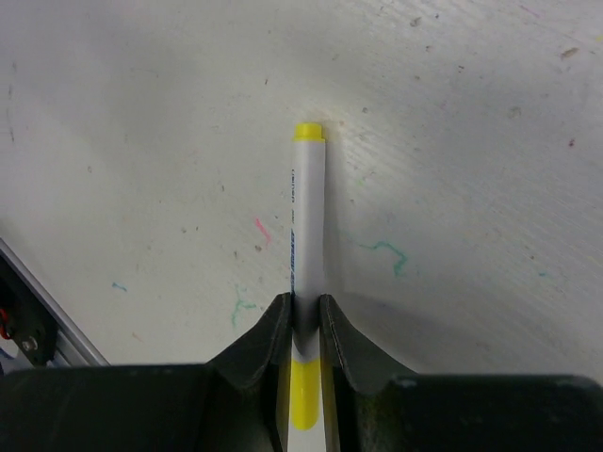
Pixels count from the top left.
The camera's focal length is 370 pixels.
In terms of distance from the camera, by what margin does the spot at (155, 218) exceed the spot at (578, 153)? Around 105mm deeper.
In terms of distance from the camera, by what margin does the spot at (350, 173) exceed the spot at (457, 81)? Around 27mm deeper.
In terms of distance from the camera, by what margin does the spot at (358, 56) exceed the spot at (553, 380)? Around 94mm deeper.
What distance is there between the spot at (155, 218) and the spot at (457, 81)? Looks like 168mm.
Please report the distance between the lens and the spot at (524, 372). 127mm, roughly.
